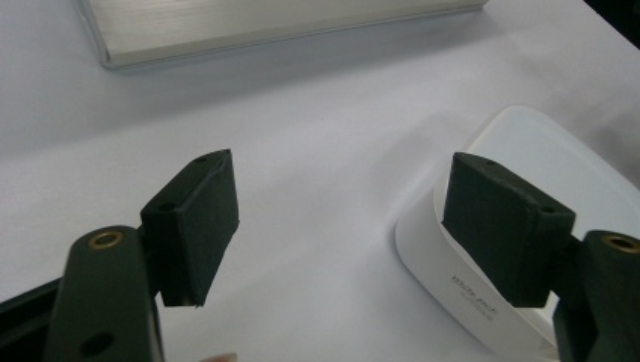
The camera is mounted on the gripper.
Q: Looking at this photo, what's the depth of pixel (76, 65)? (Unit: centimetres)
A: Estimated at 20.1 cm.
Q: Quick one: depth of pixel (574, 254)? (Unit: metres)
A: Estimated at 0.071 m.
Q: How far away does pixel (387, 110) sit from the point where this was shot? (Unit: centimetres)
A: Close to 26.1 cm.
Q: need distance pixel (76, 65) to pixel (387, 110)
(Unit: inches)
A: roughly 8.4 in
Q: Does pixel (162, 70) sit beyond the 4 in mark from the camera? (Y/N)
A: Y.
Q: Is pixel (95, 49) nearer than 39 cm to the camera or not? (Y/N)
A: Y.
